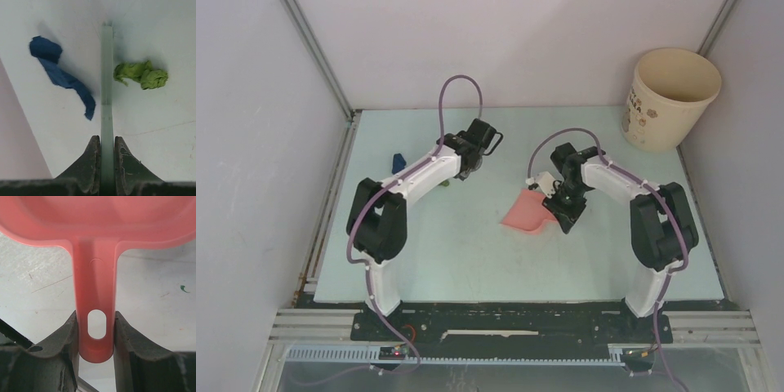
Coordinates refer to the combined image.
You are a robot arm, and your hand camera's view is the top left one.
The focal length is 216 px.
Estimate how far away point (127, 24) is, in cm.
24.0
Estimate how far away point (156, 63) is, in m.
0.236
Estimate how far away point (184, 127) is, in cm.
24.3
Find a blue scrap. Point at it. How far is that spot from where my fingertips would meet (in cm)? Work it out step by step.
Where the fingertips would meet: pixel (110, 140), depth ~ 14.9 cm
Blue scrap: pixel (60, 74), depth ~ 31.6 cm
Ahead = object depth - fingertip depth = 31.6 - 14.9 = 16.7 cm
Right of the fingertips ~ -7.5 cm
Down from the fingertips ~ -7.7 cm
Straight-line distance = sqrt(ahead**2 + right**2 + down**2) = sqrt(16.7**2 + (-7.5)**2 + (-7.7)**2) = 19.9 cm
